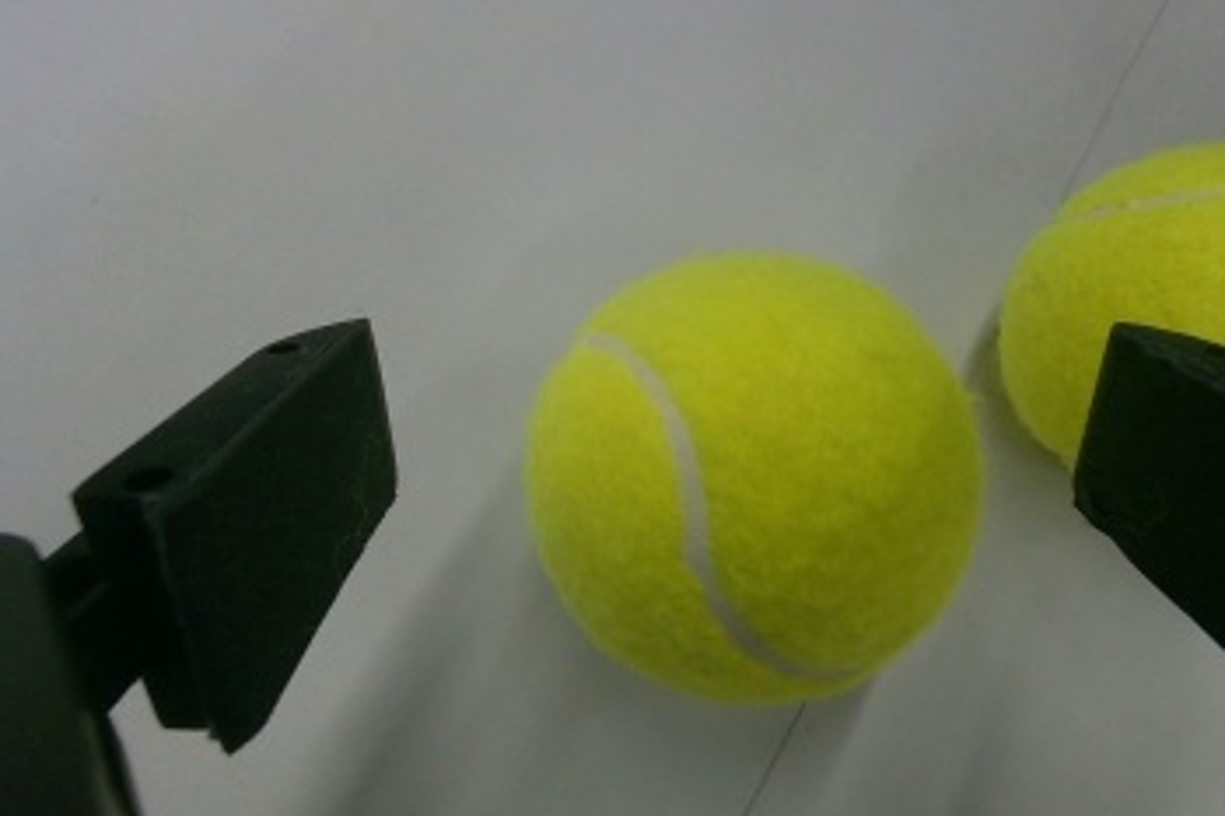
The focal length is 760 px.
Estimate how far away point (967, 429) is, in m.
0.10
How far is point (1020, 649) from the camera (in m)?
0.15
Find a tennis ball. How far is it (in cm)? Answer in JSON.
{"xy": [754, 457], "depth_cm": 8.6}
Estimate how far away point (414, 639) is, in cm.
13.2
